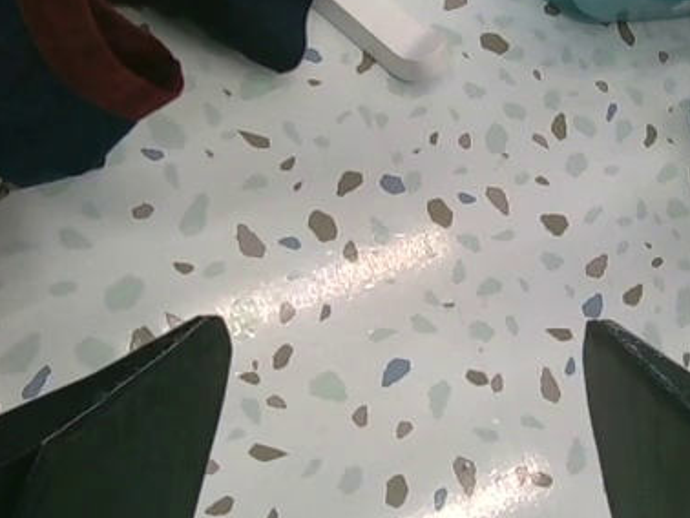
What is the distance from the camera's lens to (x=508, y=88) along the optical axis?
0.453 meters

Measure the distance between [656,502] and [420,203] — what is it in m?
0.327

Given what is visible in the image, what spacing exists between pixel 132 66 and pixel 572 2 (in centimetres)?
32.9

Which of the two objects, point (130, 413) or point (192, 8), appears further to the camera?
point (192, 8)

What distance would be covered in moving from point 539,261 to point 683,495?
349 millimetres

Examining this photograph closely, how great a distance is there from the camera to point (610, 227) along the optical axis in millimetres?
447

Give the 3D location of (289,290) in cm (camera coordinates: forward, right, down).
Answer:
(38.6, -2.8, 1.6)

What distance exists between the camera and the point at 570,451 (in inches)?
15.76

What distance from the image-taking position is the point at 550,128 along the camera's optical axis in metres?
0.454

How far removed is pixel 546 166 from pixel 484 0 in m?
0.123

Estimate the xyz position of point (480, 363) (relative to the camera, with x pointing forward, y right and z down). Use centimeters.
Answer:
(40.2, 7.8, 5.9)

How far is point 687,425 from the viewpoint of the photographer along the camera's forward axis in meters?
0.086

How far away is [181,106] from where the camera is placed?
397 millimetres

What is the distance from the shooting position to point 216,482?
1.167 ft

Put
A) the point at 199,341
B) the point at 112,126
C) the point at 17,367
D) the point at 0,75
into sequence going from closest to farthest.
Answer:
the point at 199,341
the point at 0,75
the point at 112,126
the point at 17,367

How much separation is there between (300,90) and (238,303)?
13.0cm

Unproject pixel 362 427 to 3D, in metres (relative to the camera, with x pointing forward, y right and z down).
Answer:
(0.378, 0.010, 0.087)

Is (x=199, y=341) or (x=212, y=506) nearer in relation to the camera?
(x=199, y=341)

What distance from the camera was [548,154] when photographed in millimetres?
449

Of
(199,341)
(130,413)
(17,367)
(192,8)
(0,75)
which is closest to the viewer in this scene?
(130,413)

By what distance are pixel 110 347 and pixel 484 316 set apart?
19.8 centimetres

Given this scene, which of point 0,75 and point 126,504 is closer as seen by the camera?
point 126,504

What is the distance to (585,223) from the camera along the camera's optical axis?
44.3 centimetres
